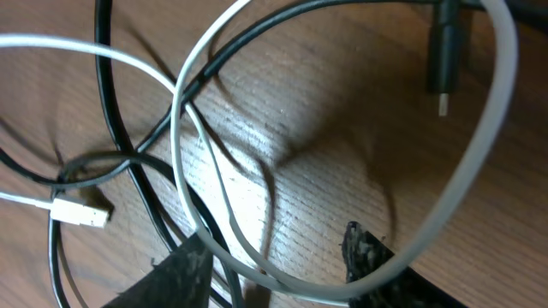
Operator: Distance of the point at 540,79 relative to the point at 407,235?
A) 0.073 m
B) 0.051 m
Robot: A)
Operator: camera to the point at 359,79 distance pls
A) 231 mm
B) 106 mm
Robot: B)
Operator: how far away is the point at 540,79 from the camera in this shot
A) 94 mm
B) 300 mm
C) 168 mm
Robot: A)
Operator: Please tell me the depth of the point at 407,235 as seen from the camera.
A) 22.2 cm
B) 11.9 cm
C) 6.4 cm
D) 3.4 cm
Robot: B)
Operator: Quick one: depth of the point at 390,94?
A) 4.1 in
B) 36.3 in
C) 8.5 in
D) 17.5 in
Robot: A)
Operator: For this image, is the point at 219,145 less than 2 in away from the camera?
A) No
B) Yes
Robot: A)
